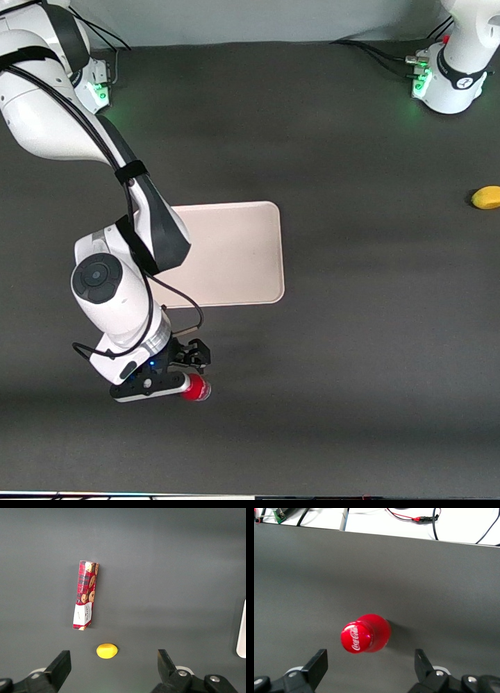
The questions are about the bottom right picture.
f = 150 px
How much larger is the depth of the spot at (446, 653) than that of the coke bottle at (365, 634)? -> 16.8 centimetres
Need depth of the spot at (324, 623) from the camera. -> 31.8 centimetres
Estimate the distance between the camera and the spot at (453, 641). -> 29.2 centimetres
